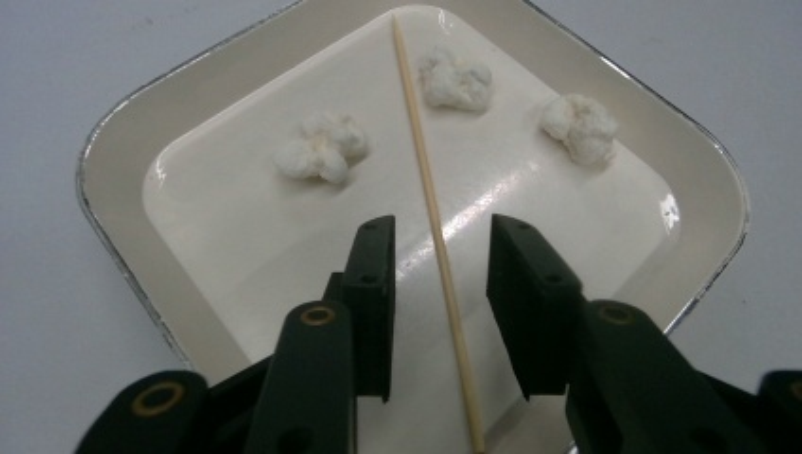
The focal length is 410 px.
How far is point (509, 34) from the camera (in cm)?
15.1
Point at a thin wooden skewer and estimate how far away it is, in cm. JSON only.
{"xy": [454, 322], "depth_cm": 11.5}
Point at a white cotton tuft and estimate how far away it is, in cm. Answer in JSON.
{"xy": [454, 80], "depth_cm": 13.6}
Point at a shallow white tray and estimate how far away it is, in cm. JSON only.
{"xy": [226, 237], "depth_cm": 12.4}
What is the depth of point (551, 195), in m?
0.132
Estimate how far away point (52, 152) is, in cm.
13.6
